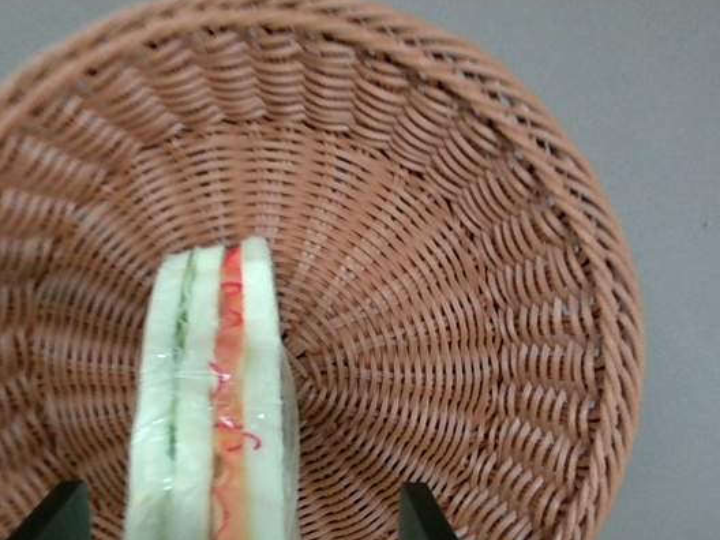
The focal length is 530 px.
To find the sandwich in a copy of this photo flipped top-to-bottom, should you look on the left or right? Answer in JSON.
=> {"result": "left"}
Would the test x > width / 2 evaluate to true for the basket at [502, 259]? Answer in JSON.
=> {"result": "yes"}
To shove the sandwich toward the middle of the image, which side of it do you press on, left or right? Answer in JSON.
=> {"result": "left"}
